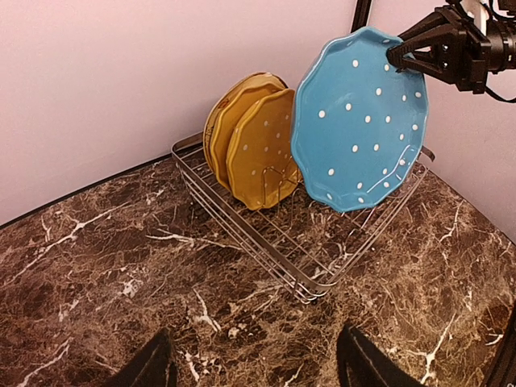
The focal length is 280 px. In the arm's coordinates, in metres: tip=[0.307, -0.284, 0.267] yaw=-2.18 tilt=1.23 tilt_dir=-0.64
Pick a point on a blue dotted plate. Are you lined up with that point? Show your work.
Blue dotted plate: at (360, 112)
Going straight down, the gripper lands: below the image
Offset right in the image ≈ 0.111 m
Offset up in the image ≈ 0.218 m
Image right, in the arm's axes = (cos(yaw), sin(yaw)) = (cos(-2.18), sin(-2.18)) = (-0.572, -0.820)
Image up, in the arm's axes = (-sin(yaw), cos(yaw)) = (0.820, -0.572)
Move = offset right × image right + offset up × image up = 0.111 × (-0.572, -0.820) + 0.218 × (0.820, -0.572) = (0.115, -0.216) m
Target = tip + move = (0.307, -0.284) + (0.115, -0.216) = (0.422, -0.500) m
Length of the move = √(0.115² + (-0.216)²) = 0.245 m
Lined up (within 0.02 m)? 0.245 ≥ 0.02, so no
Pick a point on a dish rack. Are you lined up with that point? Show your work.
Dish rack: at (307, 245)
Going straight down, the gripper lands: below the image
Offset right in the image ≈ 0.106 m
Offset up in the image ≈ 0.228 m
Image right, in the arm's axes = (cos(yaw), sin(yaw)) = (cos(-2.18), sin(-2.18)) = (-0.572, -0.820)
Image up, in the arm's axes = (-sin(yaw), cos(yaw)) = (0.820, -0.572)
Move = offset right × image right + offset up × image up = 0.106 × (-0.572, -0.820) + 0.228 × (0.820, -0.572) = (0.126, -0.217) m
Target = tip + move = (0.307, -0.284) + (0.126, -0.217) = (0.433, -0.501) m
Length of the move = √(0.126² + (-0.217)²) = 0.251 m
Lined up (within 0.02 m)? 0.251 ≥ 0.02, so no
